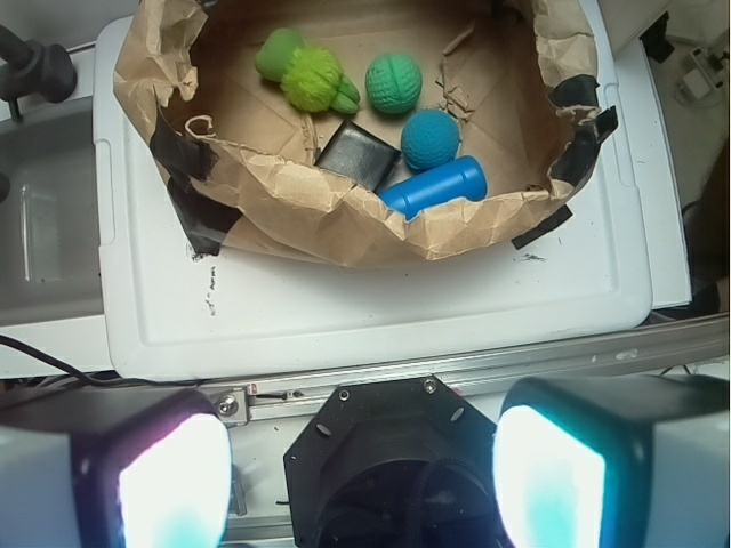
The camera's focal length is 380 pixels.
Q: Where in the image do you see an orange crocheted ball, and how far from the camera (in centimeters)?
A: I don't see any orange crocheted ball in this image.
